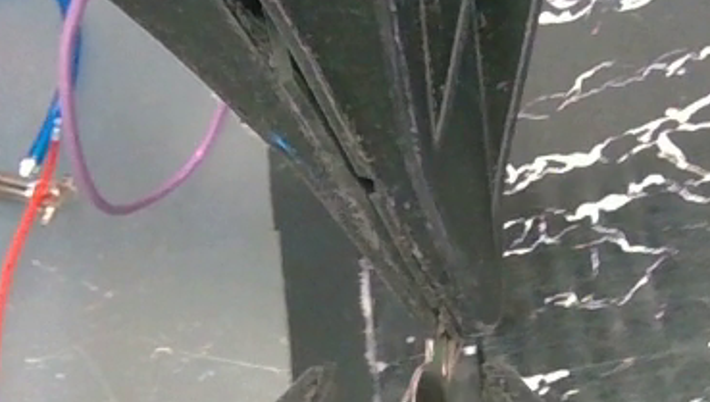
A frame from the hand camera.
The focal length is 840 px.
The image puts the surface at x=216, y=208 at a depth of 586 millimeters.
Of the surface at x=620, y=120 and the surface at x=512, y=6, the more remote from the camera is the surface at x=620, y=120.
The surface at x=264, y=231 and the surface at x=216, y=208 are 44 millimeters apart.
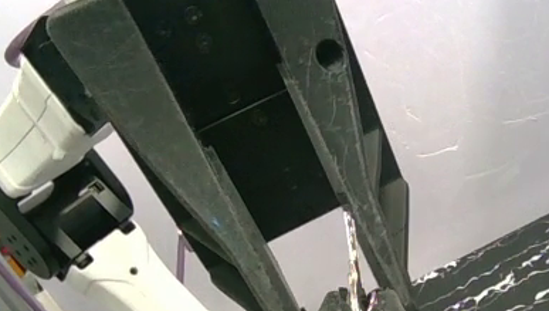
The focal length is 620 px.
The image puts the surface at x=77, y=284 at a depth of 527 millimeters.
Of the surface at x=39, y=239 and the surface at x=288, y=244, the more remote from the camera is the surface at x=288, y=244.
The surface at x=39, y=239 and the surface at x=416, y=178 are 502 millimeters apart.
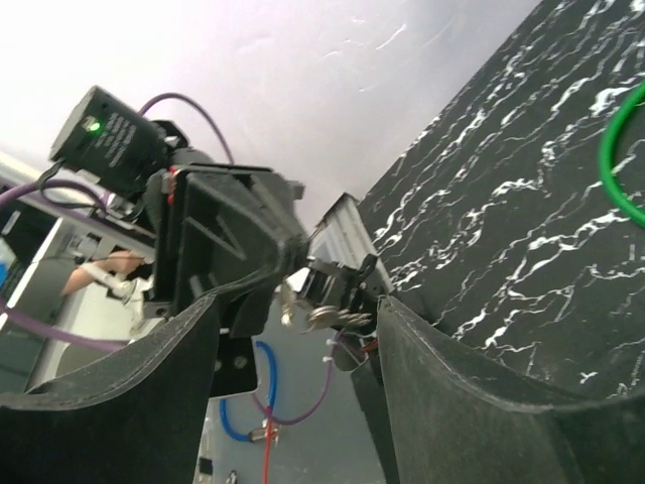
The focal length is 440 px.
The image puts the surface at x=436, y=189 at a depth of 694 millimeters.
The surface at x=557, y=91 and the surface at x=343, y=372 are 494 millimeters apart.
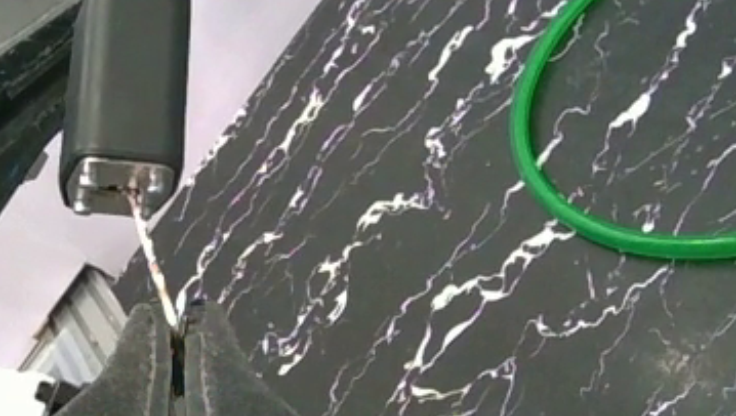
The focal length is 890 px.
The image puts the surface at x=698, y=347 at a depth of 486 millimeters.
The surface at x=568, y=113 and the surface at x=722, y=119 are 98 millimeters apart.
